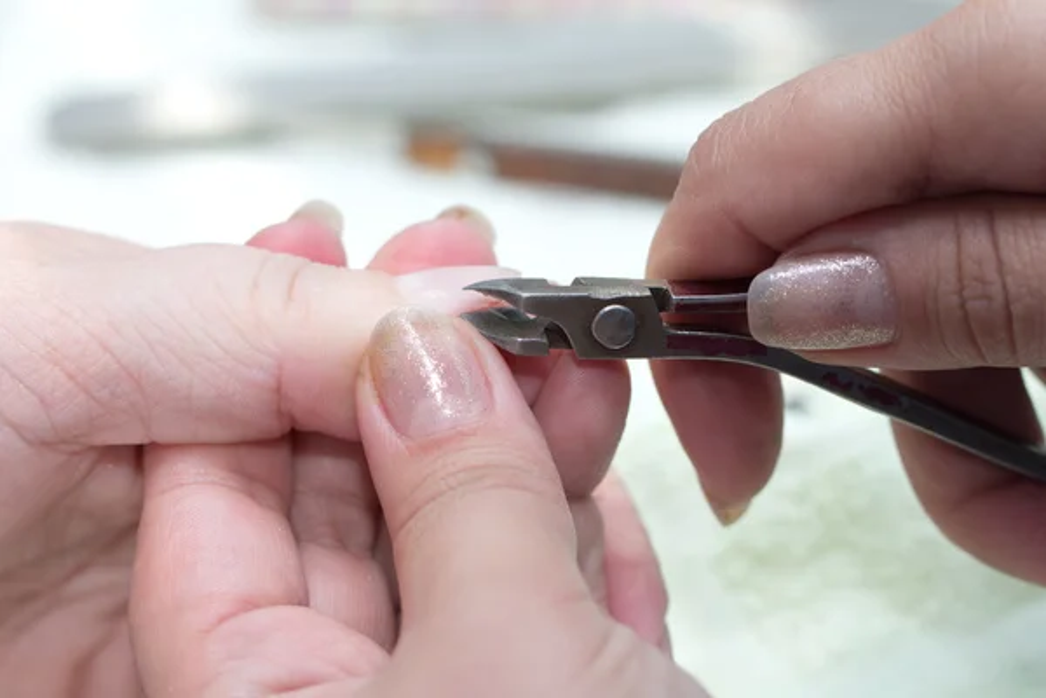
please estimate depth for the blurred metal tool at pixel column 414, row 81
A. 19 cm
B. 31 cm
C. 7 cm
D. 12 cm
B
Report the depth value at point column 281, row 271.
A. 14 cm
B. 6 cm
A
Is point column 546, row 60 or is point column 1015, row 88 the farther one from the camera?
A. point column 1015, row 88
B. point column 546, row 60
B
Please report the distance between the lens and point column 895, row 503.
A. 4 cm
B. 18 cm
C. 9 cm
B
